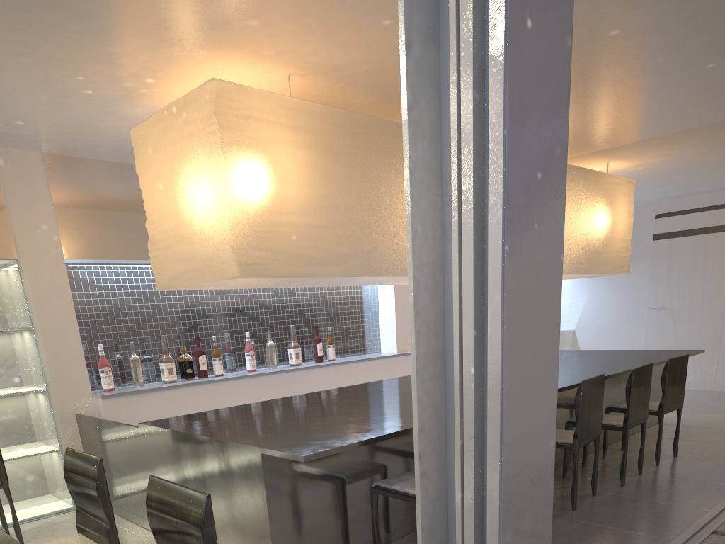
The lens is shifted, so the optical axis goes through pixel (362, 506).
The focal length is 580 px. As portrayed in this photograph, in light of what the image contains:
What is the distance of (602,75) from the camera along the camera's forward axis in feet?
5.26

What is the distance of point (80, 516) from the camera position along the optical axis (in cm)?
129

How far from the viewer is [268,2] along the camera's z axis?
1.12 metres

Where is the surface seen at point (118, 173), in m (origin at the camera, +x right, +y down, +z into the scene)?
(-0.89, -1.22, 2.13)

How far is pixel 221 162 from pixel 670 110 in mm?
1575

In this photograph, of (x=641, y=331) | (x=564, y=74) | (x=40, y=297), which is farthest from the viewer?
(x=641, y=331)

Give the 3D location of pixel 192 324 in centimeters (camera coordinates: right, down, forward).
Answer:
(-75, -80, 257)

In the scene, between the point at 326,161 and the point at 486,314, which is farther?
the point at 326,161

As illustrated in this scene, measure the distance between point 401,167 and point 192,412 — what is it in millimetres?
1240

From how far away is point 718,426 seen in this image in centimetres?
292

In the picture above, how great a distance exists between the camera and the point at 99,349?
223cm

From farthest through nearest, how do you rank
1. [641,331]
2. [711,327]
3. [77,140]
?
[641,331] > [711,327] > [77,140]

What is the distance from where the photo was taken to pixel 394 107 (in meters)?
1.75

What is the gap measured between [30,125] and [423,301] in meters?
1.58

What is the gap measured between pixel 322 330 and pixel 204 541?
243 cm

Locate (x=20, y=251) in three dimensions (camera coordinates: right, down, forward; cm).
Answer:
(-116, -86, 197)

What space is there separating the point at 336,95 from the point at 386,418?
0.91 meters

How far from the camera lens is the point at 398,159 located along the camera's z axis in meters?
1.71

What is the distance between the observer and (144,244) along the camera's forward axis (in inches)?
88.2

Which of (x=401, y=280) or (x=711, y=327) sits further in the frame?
(x=711, y=327)

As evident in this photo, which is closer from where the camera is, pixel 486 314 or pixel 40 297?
pixel 486 314

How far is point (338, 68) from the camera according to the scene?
1.44m

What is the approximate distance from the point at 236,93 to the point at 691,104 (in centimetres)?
152
